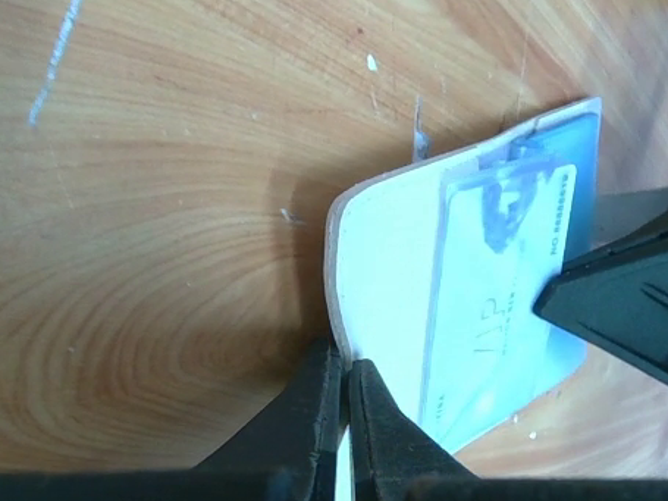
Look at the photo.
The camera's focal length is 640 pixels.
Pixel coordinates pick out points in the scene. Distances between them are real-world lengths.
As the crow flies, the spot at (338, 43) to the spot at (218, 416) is 8.2 centimeters.
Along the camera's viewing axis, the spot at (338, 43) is 13.5 centimeters out.
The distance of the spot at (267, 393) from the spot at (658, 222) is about 15.1 centimeters.
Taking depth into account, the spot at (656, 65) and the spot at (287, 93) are 23.1 centimeters apart.
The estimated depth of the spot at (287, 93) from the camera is 12.7 centimeters.
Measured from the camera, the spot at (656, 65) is 28.9 centimeters away.
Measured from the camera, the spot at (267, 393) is 14.1 centimeters away.
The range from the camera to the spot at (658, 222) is 21.4 centimeters.
